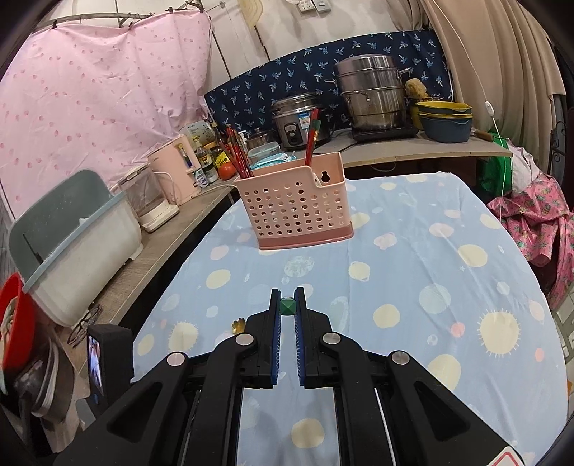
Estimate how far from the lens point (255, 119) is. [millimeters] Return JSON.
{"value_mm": 1212}
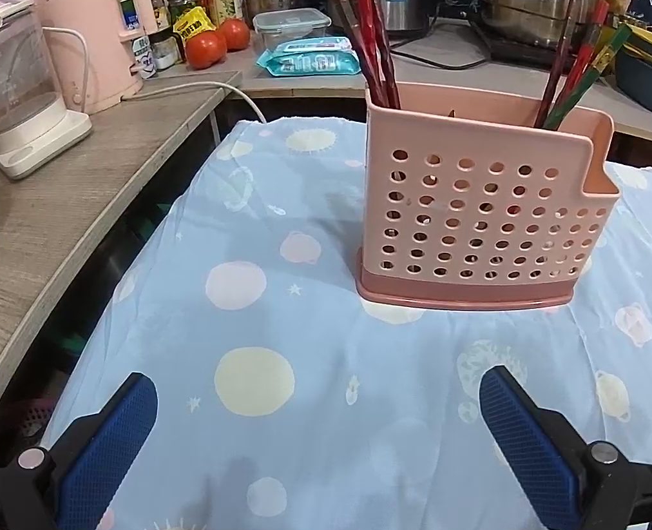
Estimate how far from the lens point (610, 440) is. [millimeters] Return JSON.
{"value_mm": 198}
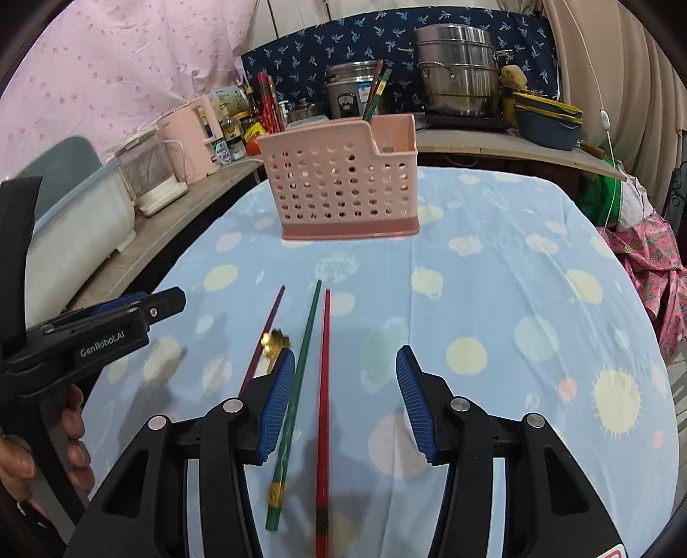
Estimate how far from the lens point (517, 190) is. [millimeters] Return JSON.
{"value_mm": 381}
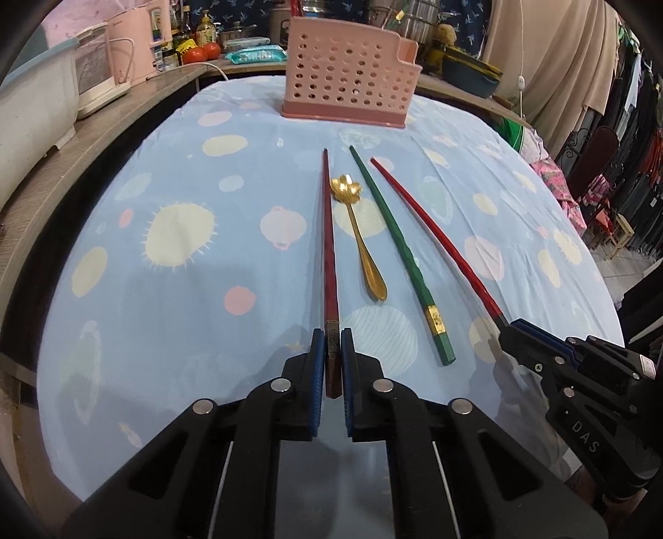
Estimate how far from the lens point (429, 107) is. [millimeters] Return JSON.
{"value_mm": 443}
